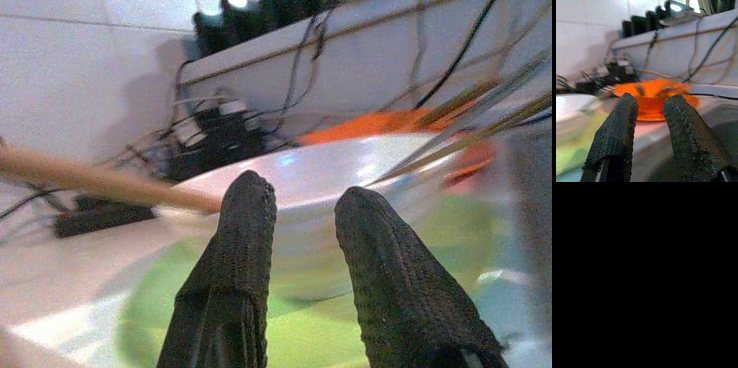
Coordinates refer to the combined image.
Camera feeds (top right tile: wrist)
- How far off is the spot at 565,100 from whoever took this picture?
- roughly 29.3 cm
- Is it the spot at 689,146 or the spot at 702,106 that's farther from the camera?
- the spot at 702,106
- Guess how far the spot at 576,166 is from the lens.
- roughly 18.7 cm
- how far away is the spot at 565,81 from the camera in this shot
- roughly 68.3 cm
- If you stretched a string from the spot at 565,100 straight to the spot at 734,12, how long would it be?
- roughly 43.8 cm
